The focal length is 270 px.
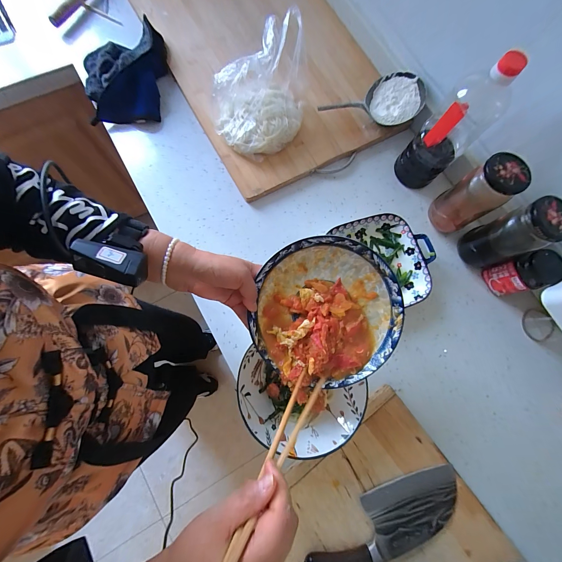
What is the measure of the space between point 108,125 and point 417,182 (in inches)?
25.94

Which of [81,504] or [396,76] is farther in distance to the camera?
[396,76]

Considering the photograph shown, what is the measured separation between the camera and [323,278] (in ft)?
1.231

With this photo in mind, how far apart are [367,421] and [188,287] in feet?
1.218

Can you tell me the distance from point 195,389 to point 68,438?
1.024 metres

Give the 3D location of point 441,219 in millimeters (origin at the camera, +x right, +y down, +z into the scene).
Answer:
(320, -124, 545)

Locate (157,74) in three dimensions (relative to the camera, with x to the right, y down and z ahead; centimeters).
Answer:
(-26.8, -44.6, 57.5)

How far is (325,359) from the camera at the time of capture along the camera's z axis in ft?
1.179

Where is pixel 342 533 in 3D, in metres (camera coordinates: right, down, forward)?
(0.095, 0.393, 0.420)

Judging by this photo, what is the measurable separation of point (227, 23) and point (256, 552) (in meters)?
0.855

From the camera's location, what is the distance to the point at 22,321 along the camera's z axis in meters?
0.192

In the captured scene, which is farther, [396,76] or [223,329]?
[396,76]

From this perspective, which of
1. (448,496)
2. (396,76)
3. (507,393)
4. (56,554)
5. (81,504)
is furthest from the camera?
(396,76)

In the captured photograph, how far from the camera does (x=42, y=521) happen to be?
297 millimetres

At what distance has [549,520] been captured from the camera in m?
0.487

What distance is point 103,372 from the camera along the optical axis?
1.071 feet

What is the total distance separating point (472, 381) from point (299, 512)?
38.4 centimetres

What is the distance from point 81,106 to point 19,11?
34.9 centimetres

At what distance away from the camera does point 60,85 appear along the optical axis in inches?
23.99

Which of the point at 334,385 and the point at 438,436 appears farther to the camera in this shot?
the point at 438,436

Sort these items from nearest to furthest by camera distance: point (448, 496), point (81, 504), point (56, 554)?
point (56, 554), point (81, 504), point (448, 496)

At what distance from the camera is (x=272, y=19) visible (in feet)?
1.510

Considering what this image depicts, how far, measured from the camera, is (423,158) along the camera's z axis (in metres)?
0.521
